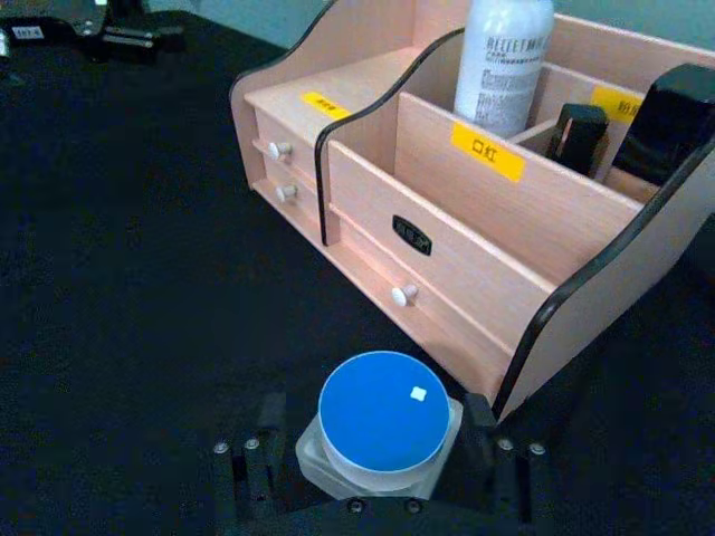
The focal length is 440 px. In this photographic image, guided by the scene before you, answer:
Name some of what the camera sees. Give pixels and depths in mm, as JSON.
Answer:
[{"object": "facial cleanser", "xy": [505, 61], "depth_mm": 226}, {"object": "watermelon frost", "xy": [382, 414], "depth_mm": 175}]

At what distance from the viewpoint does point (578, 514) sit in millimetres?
199

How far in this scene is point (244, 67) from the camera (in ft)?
1.946

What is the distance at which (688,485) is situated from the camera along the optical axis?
0.676ft

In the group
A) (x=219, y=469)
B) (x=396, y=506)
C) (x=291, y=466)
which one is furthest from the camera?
(x=291, y=466)

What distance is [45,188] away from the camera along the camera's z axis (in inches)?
15.37

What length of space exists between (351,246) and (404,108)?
100 mm

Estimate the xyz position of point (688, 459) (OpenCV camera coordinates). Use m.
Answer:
(0.164, 0.094, 0.214)

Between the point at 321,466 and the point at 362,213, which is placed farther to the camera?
the point at 362,213

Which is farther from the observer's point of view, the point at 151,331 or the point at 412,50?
the point at 412,50

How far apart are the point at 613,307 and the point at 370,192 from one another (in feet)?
0.497

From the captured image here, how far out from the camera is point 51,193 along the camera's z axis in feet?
1.262

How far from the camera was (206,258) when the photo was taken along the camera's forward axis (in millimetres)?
324

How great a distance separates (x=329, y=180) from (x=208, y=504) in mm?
192

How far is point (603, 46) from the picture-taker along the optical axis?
0.893 ft

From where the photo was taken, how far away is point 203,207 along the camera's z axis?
0.369 metres

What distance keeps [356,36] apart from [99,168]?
26.7 centimetres

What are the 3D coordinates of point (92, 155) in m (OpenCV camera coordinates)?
(-0.259, -0.111, 0.430)
